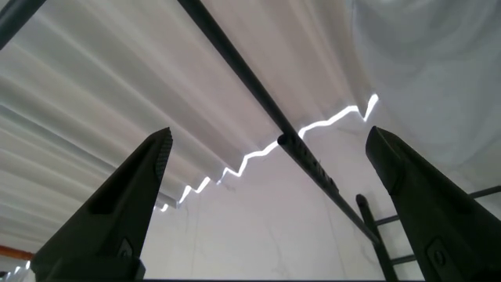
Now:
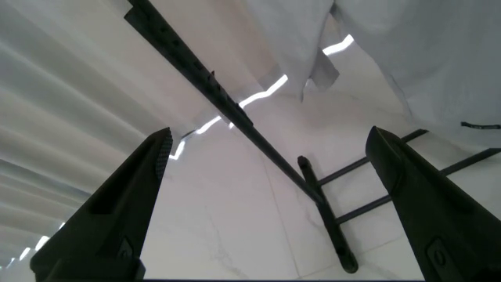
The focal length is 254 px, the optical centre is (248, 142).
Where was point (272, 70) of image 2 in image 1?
[336, 104]
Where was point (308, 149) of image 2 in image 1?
[367, 188]
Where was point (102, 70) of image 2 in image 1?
[190, 100]
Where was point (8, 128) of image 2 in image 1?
[113, 141]
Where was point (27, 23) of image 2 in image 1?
[143, 65]
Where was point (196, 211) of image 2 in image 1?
[258, 227]
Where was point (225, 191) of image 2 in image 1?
[286, 213]
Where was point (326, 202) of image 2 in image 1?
[381, 242]
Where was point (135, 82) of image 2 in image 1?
[214, 110]
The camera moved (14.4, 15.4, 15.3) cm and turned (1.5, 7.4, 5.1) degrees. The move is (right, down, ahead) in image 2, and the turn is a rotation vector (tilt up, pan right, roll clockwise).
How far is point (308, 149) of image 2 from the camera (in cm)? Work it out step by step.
In image 1: (367, 188)
Lens distortion: small
Corrected for the turn = (367, 188) rotated by (-1.5, -7.4, -5.1) degrees = (333, 184)
Parallax in y = 184 − 149 = 35 px
Pixels from centre = 184 − 142 = 42 px
Depth = (focal length × move down − pixels from centre × move ahead) / parallax = (254 × 15.4 − 42 × 15.3) / 35 = (3911.6 − 642.6) / 35 = 3269 / 35 = 93.4 cm
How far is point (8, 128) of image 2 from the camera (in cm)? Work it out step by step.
In image 1: (113, 141)
Lens distortion: too large to triangulate
Estimated depth ≈ 101.1 cm
